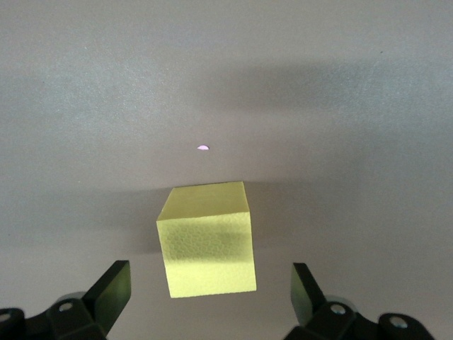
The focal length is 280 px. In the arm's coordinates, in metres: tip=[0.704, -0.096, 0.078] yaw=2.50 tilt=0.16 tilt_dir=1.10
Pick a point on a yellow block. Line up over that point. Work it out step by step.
Yellow block: at (203, 221)
Where the gripper would land: (212, 259)
Error right in the image ≈ -0.005 m
Error up in the image ≈ 0.028 m
Image right, in the arm's axes = (cos(yaw), sin(yaw)) = (cos(2.50), sin(2.50)) = (-0.801, 0.598)
Image up, in the arm's axes = (-sin(yaw), cos(yaw)) = (-0.598, -0.801)
Move = error right × image right + error up × image up = -0.005 × (-0.801, 0.598) + 0.028 × (-0.598, -0.801) = (-0.013, -0.025) m
Target = tip + move = (0.704, -0.096) + (-0.013, -0.025) = (0.691, -0.121) m
Distance to move = √((-0.013)² + (-0.025)²) = 0.028 m
Lined up to begin with (within 0.02 m)? 0.028 ≥ 0.02, so no
